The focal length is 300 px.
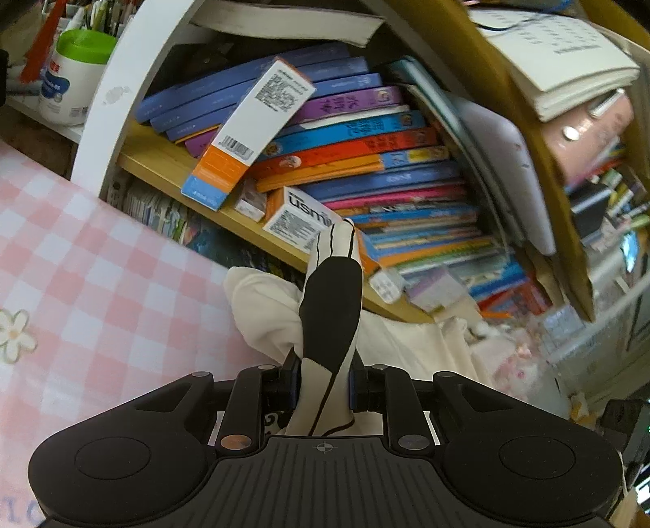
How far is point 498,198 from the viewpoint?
12.24 inches

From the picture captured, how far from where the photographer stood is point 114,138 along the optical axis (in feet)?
0.61

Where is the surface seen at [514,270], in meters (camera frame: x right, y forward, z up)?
(0.358, 0.496, 0.015)

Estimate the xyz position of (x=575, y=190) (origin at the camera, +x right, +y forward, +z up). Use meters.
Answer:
(0.347, 0.302, 0.123)

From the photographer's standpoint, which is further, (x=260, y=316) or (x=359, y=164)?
(x=359, y=164)

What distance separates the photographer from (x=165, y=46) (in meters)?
0.15

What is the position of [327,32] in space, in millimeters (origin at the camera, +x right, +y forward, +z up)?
(1, 195, 210)

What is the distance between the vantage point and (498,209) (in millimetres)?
329

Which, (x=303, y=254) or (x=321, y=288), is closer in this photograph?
(x=321, y=288)

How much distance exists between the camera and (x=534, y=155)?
258 mm

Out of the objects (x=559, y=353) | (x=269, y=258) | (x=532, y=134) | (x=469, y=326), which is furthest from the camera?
(x=559, y=353)

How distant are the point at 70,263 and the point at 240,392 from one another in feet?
0.64

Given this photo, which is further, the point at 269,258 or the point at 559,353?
the point at 559,353

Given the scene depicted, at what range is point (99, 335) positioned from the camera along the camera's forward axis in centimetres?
16.2

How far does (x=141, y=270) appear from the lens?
0.713 feet

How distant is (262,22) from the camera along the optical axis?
0.18m

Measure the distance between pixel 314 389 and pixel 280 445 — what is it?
0.05 meters

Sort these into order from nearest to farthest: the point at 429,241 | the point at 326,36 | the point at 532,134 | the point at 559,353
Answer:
the point at 326,36 < the point at 532,134 < the point at 429,241 < the point at 559,353

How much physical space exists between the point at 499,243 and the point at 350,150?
0.28 meters

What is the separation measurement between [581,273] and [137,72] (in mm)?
656

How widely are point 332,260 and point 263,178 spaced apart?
0.711ft

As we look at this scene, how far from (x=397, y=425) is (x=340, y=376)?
0.163 feet

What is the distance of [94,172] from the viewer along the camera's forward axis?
201mm
